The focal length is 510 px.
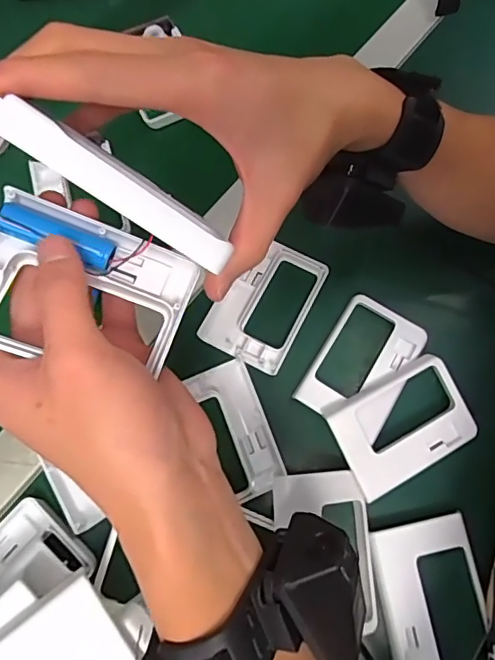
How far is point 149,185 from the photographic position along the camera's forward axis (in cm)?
22.8

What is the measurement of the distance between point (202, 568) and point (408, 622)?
0.188 m

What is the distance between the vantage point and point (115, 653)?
0.307 m

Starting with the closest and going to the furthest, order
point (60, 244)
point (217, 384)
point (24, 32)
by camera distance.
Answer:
point (60, 244), point (217, 384), point (24, 32)

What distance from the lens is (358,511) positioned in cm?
35.1

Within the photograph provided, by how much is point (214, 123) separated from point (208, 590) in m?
0.183

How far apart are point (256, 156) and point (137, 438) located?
11.8cm

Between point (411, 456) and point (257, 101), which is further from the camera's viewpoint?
point (411, 456)

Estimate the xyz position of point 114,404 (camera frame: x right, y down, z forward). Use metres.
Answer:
(-0.048, 0.025, 0.203)

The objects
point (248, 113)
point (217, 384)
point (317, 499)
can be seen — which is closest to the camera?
point (248, 113)

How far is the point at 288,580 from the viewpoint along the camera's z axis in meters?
0.216

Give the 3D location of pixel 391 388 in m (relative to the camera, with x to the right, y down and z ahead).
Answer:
(0.101, 0.038, 0.353)

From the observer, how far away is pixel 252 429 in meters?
0.380

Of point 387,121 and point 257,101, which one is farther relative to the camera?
point 387,121

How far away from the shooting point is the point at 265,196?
21.0cm

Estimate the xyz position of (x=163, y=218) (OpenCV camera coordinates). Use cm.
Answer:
(-3.0, -4.2, 18.9)

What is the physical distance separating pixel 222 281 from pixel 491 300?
0.255 metres

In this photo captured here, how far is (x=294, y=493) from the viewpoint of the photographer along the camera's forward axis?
13.15 inches

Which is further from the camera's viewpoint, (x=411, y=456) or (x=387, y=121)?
(x=411, y=456)

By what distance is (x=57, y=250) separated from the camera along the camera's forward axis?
21.6cm

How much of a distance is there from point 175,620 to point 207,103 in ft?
0.652

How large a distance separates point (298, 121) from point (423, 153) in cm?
9.3

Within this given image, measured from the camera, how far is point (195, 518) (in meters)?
0.218
